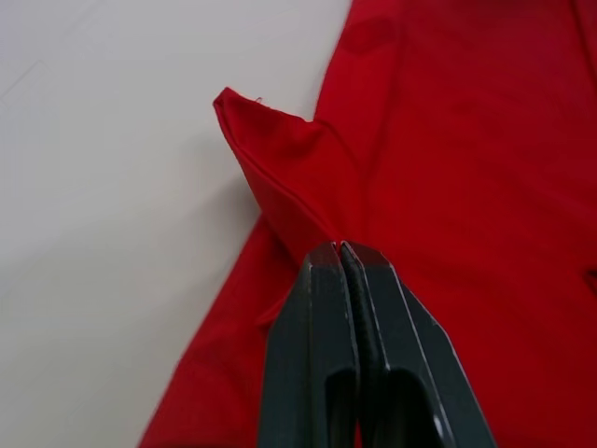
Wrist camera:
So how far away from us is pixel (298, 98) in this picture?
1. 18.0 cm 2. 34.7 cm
1.
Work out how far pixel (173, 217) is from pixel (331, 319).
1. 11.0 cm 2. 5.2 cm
1.
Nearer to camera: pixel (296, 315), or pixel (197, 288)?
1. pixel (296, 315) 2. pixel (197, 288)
1.
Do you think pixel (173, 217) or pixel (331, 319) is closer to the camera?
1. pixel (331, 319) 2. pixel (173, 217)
1.
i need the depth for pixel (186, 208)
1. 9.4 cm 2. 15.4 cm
2.
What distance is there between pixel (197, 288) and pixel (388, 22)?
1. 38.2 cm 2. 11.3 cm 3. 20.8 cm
3.
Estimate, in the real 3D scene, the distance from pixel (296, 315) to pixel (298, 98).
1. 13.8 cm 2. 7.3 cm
1.
